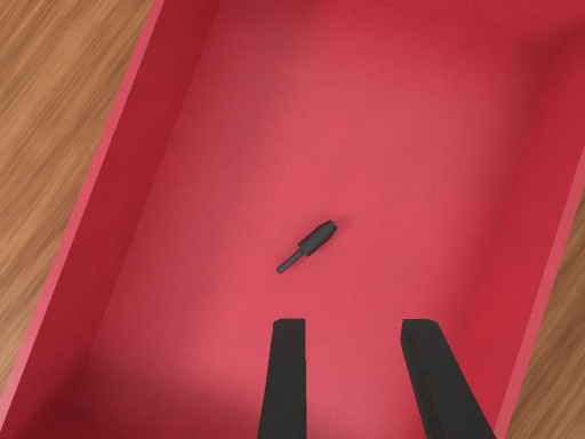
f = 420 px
Question: In the wrist image, what vertical offset does the surface at 201,0 have from the end effector's pointing axis in mm? Format: JSON Positive means up.
Answer: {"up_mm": 58}

Question: how far left-right is the bin at pixel 283,154 relative to the hand
In mm, please. Format: JSON Use signs: + is right.
Answer: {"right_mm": -20}

Question: How far should you strafe to line up with the plug at pixel 310,244 in mm? Format: JSON Count right as positive.
Answer: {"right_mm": -5}

Question: Fingertips to the surface at 221,215, what's the distance in mm? Format: JSON
Answer: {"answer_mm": 170}

Question: Along the gripper's forward direction, how far do the fingertips have left to the plug at pixel 310,244 in mm? Format: JSON
Answer: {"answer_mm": 134}

